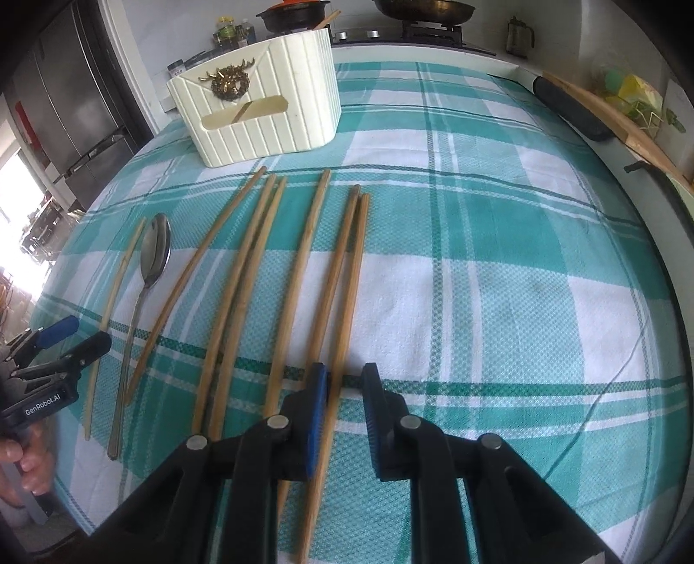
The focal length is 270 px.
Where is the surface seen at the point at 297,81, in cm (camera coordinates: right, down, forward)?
(-3.9, -19.0, 17.1)

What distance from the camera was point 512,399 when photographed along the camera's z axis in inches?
4.26

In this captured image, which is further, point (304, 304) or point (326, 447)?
point (304, 304)

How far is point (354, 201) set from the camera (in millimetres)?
187

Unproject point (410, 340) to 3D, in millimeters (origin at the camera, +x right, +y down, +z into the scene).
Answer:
(35, 21, 133)

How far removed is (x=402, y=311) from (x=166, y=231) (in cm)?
19.5

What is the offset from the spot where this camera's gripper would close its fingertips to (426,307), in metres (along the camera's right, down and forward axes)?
(0.045, -0.032, 0.011)

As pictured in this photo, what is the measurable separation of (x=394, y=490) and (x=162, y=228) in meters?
0.243

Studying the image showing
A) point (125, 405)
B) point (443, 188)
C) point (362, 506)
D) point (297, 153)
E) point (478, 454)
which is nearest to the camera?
point (478, 454)

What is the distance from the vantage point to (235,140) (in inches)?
8.89

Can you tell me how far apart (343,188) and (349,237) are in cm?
5.6

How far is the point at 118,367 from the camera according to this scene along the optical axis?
0.476ft

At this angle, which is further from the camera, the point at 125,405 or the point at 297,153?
the point at 297,153

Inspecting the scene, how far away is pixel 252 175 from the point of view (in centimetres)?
22.9

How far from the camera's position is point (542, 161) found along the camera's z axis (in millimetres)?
200

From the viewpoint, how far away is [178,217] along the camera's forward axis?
220 millimetres

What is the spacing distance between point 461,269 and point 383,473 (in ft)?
0.409

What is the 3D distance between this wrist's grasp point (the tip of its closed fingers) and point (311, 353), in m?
0.020

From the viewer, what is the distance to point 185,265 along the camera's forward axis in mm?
181

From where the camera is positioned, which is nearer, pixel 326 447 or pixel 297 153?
pixel 326 447

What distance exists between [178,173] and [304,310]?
0.943 ft

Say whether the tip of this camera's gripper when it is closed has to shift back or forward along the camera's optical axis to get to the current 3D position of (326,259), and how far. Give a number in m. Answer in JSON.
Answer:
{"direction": "forward", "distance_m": 0.036}

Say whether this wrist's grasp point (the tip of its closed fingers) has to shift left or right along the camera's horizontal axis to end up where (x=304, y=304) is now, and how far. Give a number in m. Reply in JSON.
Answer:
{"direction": "left", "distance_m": 0.023}

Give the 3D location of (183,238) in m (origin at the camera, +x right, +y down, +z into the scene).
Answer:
(-0.140, -0.054, 0.200)

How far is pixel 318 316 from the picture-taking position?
0.146 meters

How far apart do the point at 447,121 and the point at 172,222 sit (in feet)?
1.069

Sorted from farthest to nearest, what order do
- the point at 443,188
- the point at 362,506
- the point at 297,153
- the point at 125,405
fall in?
the point at 297,153 → the point at 443,188 → the point at 125,405 → the point at 362,506
